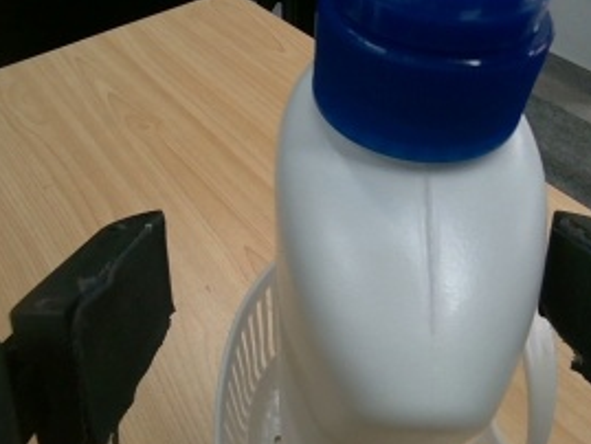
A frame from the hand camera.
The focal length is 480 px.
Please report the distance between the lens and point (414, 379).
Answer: 6.6 centimeters
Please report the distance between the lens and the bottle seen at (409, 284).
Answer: 5.9 centimeters
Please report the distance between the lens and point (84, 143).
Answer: 38.9 centimeters
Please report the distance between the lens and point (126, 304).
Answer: 7.7 centimeters
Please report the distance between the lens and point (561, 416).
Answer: 25.0 centimeters
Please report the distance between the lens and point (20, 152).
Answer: 38.4 centimeters
